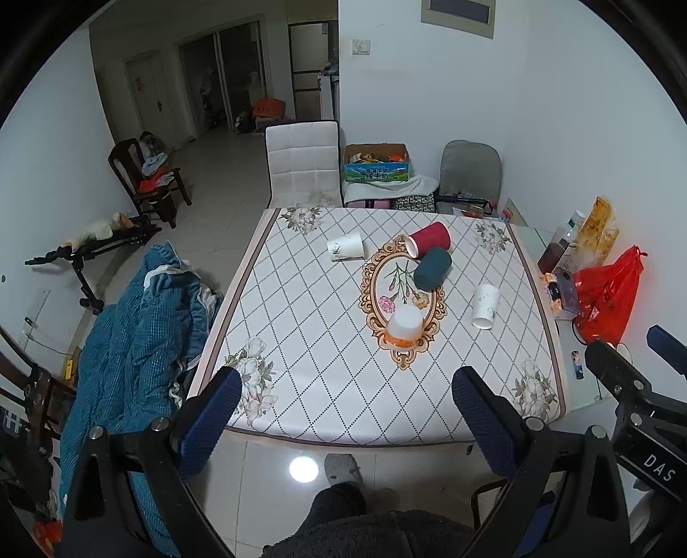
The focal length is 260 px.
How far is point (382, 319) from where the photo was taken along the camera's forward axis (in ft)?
1.969

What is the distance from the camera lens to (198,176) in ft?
8.831

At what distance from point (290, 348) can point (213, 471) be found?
3.134 feet

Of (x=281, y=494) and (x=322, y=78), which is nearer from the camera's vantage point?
(x=281, y=494)

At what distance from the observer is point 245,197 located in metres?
2.276

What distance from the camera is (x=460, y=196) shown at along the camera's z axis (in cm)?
137.2

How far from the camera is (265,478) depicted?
3.033ft

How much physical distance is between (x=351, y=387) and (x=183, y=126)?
525.2 cm

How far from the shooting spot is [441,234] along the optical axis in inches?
26.20

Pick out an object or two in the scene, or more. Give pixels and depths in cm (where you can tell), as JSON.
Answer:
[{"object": "orange band", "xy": [401, 342]}, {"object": "patterned table", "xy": [301, 326], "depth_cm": 59.1}, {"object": "dark teal cup", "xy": [433, 268], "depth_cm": 61.2}, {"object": "blue blanket", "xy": [129, 326], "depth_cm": 87.7}, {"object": "red cup", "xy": [430, 238], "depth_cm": 66.6}, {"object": "white chair", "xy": [303, 165], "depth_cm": 133.9}]

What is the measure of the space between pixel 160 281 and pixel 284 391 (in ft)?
2.490

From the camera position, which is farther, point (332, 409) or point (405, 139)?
point (405, 139)

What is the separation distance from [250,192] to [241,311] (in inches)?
82.42

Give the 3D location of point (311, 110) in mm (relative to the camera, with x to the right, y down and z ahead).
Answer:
(-509, -2718, 3260)

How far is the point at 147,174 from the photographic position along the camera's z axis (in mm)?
1707

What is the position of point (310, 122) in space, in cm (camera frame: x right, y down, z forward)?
(-18.8, -89.6, 117.9)

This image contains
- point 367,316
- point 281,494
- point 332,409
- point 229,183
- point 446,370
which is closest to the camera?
point 332,409

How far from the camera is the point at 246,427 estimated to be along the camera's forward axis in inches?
17.57
